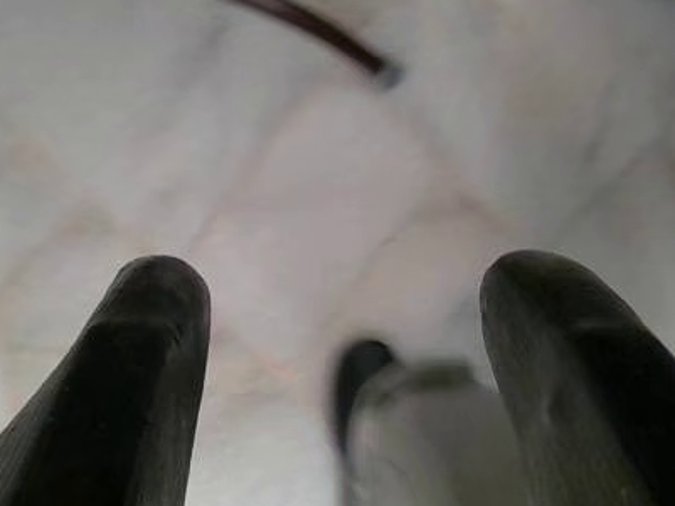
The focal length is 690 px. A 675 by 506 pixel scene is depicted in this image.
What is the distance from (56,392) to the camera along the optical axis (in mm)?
65

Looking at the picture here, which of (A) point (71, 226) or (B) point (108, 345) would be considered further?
(A) point (71, 226)

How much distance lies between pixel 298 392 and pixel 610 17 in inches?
21.51

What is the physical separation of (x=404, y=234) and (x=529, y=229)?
119 millimetres

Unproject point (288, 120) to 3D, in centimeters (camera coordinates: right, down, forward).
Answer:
(-4.8, -12.9, 66.8)

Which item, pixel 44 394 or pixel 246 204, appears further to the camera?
pixel 246 204

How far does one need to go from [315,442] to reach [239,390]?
8.7 cm

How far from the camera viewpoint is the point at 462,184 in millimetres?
663

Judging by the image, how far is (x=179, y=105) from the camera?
667mm

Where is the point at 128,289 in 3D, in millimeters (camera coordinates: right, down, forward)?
(-28, 5, 90)

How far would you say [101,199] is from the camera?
660mm

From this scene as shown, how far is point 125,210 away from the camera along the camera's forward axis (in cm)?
66.1

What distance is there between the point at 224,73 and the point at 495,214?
296mm

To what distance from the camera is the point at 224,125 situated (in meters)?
0.668

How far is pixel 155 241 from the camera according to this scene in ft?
2.171

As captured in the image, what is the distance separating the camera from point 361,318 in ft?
2.160

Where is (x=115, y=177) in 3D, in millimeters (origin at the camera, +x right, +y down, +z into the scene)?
(-217, -74, 662)

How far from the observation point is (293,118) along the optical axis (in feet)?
2.191

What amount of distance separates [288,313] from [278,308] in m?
0.011

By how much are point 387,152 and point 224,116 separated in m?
0.163
